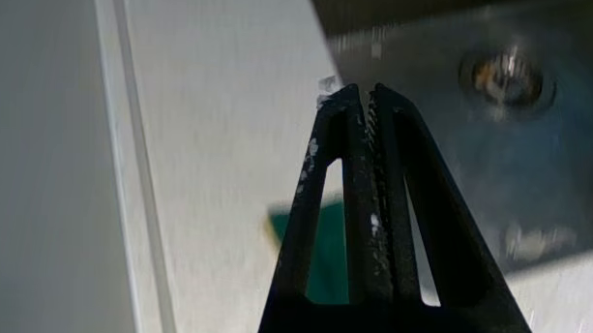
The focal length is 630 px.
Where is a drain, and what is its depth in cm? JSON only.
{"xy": [506, 77], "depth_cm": 77.2}
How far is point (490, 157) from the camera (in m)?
0.72
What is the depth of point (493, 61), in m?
0.79
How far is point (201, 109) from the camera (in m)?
0.44
